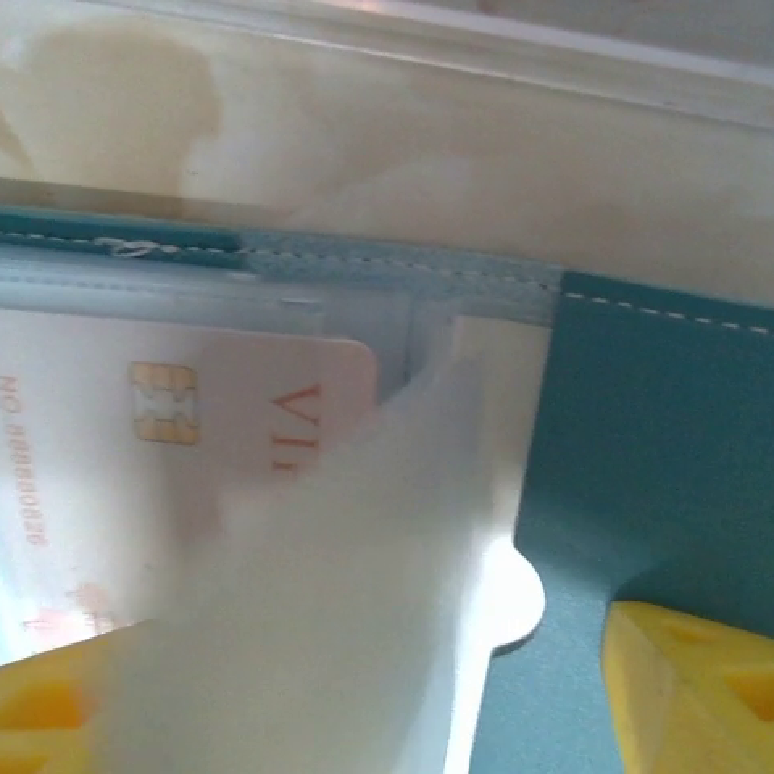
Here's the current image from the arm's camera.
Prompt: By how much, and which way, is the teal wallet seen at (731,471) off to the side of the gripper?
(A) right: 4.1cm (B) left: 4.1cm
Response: (A) right: 4.1cm

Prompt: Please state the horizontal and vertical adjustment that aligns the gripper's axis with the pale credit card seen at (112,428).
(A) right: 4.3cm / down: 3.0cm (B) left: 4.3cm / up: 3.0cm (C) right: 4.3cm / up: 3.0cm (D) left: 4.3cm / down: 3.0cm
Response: (B) left: 4.3cm / up: 3.0cm

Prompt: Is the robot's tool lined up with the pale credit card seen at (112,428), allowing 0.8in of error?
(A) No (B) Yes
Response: (A) No

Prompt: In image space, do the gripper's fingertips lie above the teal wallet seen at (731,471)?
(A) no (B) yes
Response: (A) no

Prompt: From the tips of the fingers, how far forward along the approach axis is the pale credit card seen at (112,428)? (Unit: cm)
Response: 0.7cm

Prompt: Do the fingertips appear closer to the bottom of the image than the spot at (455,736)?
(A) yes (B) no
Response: (B) no

